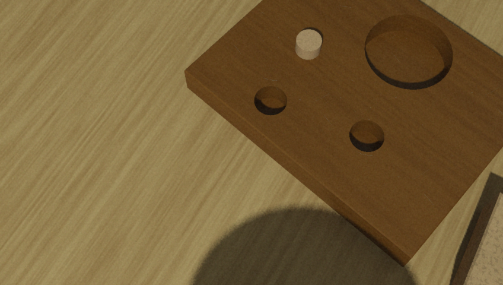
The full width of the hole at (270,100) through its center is 1.4 cm.
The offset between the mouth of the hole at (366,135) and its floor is 1.0 cm.
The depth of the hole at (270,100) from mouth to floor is 1.0 cm.
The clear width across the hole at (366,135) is 1.4 cm.
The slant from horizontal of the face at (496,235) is 0°.
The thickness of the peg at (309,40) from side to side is 1.1 cm.
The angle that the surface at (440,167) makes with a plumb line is 90°.
